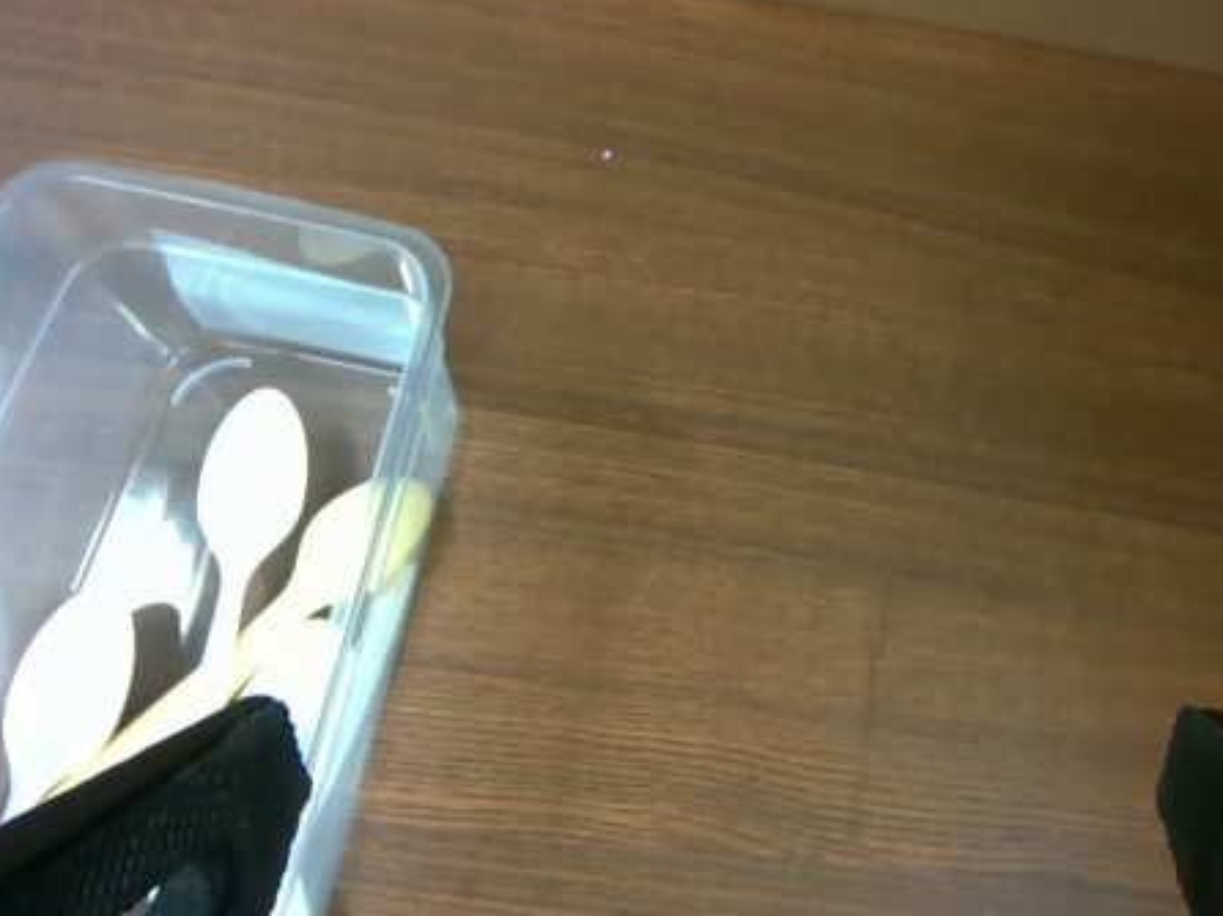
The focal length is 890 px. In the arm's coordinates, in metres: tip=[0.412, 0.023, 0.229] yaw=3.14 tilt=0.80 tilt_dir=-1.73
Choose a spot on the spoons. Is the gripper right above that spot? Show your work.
Spoons: pixel (253, 481)
Going straight down, the gripper lands at: (620, 752)
Offset right in the picture ~ -0.135 m
Offset up in the picture ~ 0.089 m
Picture right, in the arm's axes = (cos(yaw), sin(yaw)) = (cos(3.14), sin(3.14)) = (-1.000, 0.002)
Picture up, in the arm's axes = (-sin(yaw), cos(yaw)) = (-0.002, -1.000)
Move = offset right * picture right + offset up * picture up = -0.135 * (-1.000, 0.002) + 0.089 * (-0.002, -1.000) = (0.135, -0.089) m
Target = tip + move = (0.412, 0.023) + (0.135, -0.089) = (0.547, -0.066) m
Length of the move = sqrt(0.135**2 + (-0.089)**2) = 0.162 m
Lined up (within 0.02 m)? 0.162 >= 0.02, so no
